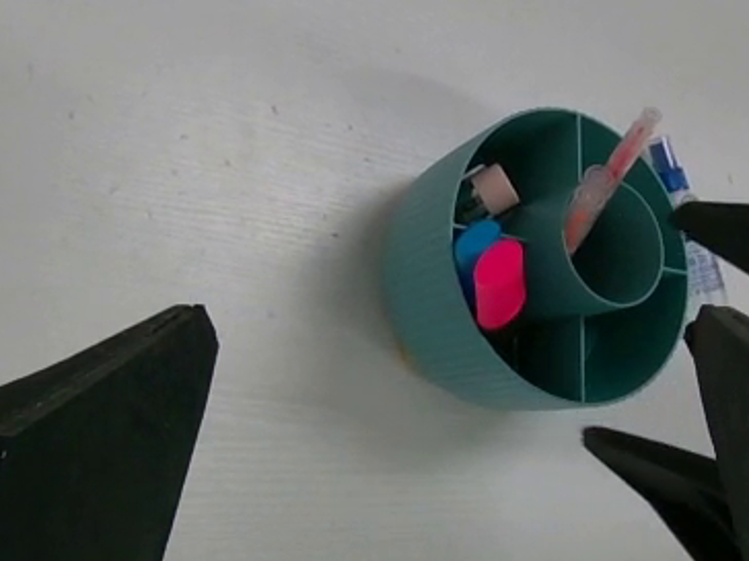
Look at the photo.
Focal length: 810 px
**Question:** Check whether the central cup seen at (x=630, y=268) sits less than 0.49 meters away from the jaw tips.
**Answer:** Yes

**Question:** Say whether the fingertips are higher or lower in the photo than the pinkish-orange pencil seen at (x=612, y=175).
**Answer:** Lower

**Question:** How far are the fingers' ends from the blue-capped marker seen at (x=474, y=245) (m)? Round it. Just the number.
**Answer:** 0.20

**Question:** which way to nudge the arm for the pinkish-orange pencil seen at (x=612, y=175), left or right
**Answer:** right

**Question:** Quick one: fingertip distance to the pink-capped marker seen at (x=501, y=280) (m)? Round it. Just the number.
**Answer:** 0.19

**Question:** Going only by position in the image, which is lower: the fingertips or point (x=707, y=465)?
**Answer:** Point (x=707, y=465)

